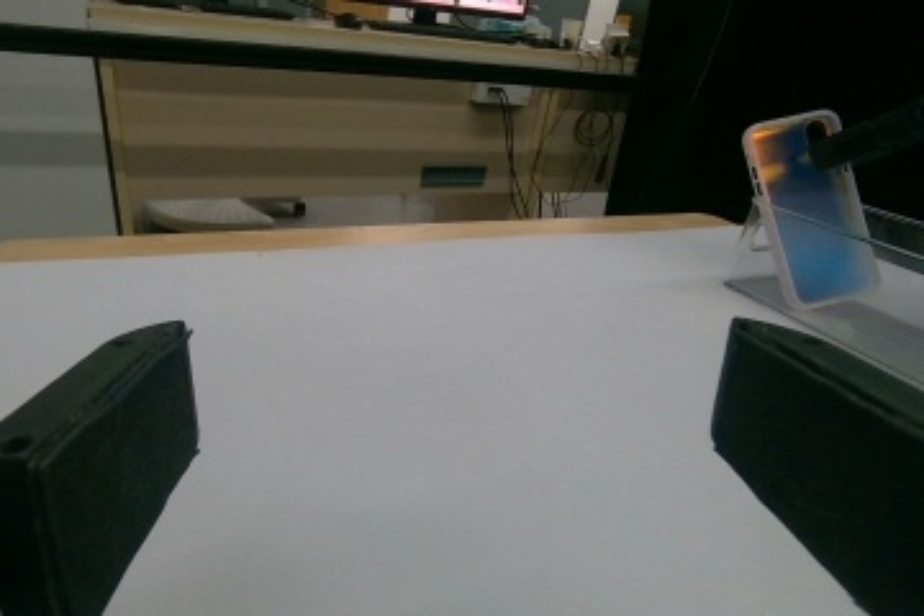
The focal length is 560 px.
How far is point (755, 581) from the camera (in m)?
0.201
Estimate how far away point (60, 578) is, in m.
0.058
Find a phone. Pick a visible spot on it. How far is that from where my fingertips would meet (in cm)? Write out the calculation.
Where the fingertips would meet: at (440, 345), depth ≈ 11.4 cm
Phone: at (807, 198), depth ≈ 42.2 cm
Forward = object depth - fingertip depth = 42.2 - 11.4 = 30.8 cm
Right of the fingertips ≈ 30.7 cm
Down from the fingertips ≈ -9.1 cm
Total distance = √(forward² + right² + down²) = √(30.8² + 30.7² + (-9.1)²) = 44.4 cm
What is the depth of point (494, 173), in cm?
166.7
